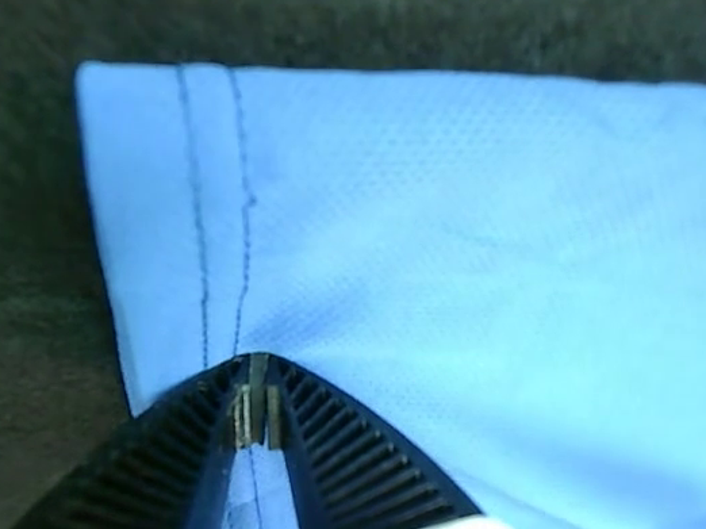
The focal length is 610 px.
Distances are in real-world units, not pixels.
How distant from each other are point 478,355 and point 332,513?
0.063 m

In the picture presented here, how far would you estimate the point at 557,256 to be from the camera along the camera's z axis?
134 mm

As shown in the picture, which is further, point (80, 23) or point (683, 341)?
point (683, 341)

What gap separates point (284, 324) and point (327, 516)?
0.151 ft

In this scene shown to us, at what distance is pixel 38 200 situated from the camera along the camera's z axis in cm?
11.6

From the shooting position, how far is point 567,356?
0.145m

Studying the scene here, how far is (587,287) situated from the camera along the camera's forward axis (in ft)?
0.454

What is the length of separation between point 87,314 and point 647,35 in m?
0.124

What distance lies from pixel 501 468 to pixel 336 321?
0.063 meters

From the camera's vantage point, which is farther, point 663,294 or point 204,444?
point 663,294

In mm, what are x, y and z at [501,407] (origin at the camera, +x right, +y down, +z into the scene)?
(35, 34, 147)

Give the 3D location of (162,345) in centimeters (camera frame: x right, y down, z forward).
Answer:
(-3.8, 1.6, 12.0)

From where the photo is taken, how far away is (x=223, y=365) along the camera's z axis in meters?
0.121

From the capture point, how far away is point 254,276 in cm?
12.0

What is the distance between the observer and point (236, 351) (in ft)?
0.410

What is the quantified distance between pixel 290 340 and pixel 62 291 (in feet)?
0.160

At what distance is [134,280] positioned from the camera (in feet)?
0.376

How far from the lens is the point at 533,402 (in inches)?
5.85

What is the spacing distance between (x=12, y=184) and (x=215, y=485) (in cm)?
6.8

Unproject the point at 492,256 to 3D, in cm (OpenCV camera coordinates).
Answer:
(2.9, -0.2, 13.0)

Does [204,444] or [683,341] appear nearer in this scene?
[204,444]
